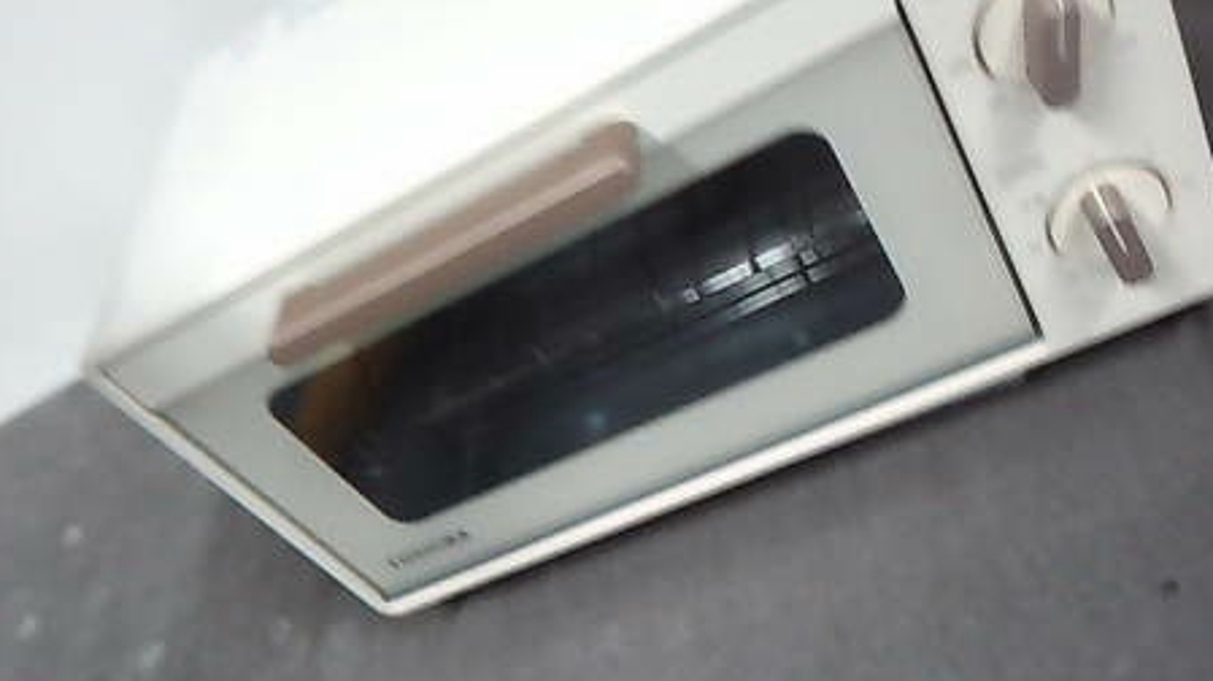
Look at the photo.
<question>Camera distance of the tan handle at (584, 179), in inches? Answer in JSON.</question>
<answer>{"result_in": 13.5}</answer>
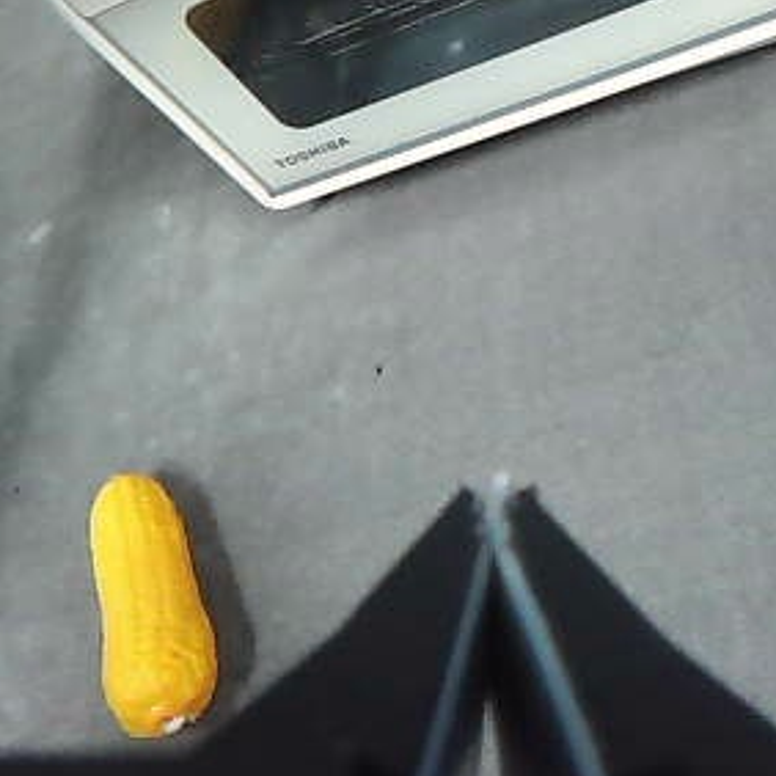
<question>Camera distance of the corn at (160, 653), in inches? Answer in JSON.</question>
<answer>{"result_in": 19.8}</answer>
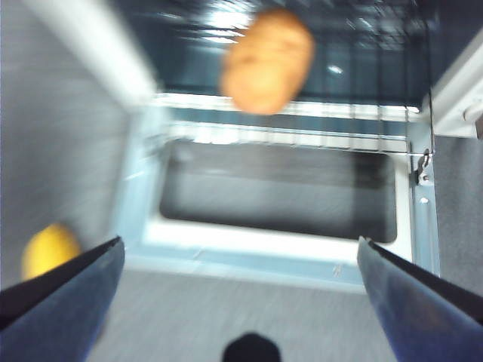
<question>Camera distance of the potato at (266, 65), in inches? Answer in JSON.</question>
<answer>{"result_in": 9.6}</answer>
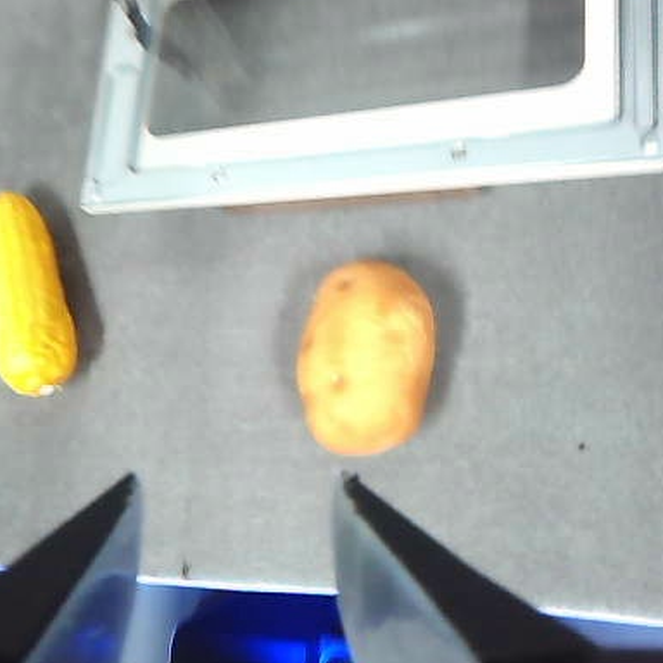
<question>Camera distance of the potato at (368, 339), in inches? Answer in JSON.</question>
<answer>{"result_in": 13.5}</answer>
